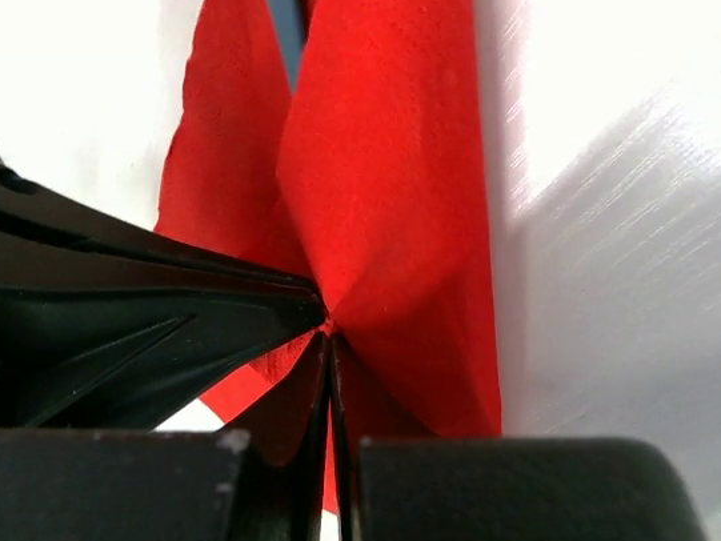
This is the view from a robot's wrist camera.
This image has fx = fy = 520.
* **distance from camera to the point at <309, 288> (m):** 0.14
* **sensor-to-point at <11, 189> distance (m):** 0.12
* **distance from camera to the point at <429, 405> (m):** 0.13
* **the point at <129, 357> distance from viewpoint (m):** 0.12
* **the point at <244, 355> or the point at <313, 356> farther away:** point at <244, 355>
